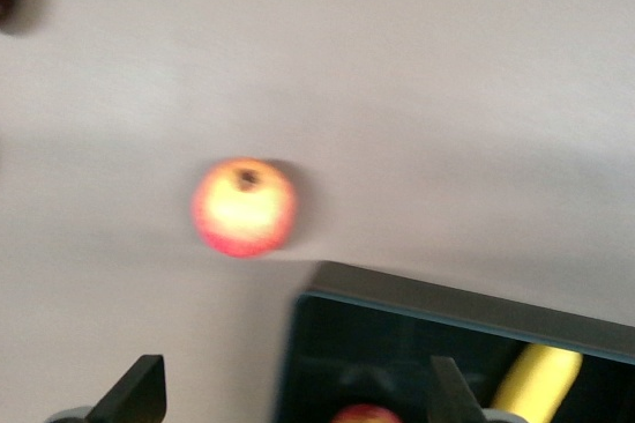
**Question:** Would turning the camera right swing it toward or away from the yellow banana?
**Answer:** toward

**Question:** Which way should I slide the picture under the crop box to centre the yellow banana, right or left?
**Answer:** left

